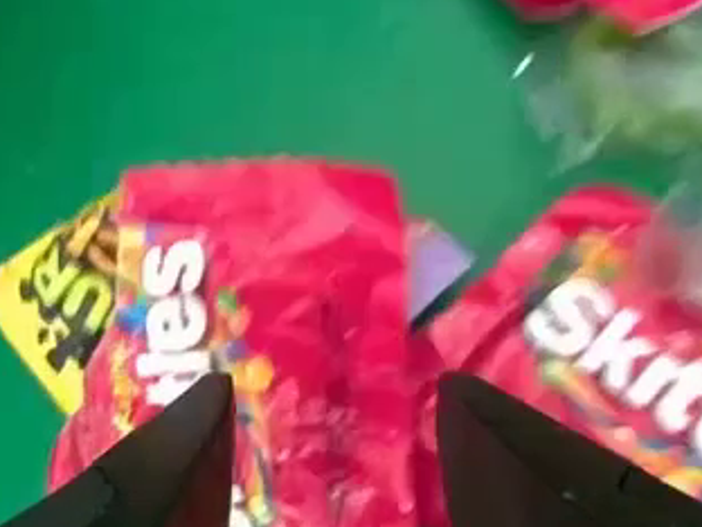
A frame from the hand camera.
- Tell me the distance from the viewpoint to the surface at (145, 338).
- 122 mm
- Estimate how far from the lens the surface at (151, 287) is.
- 123 mm
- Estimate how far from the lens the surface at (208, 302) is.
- 121 mm
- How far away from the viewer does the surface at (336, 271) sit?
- 122 mm
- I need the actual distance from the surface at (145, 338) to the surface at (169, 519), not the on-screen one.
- 62 mm
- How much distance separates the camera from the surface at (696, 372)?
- 130 mm
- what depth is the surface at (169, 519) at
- 64 mm
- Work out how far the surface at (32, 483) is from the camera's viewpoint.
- 140 mm
